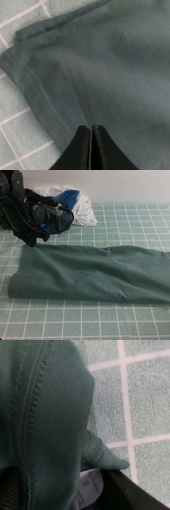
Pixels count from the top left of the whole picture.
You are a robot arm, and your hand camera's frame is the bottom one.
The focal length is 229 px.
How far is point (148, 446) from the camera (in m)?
0.145
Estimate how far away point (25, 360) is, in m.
0.112
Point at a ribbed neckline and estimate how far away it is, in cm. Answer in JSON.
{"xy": [60, 391], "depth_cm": 11.2}
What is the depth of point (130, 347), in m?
0.130
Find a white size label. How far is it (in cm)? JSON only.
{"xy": [89, 484], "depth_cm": 11.6}
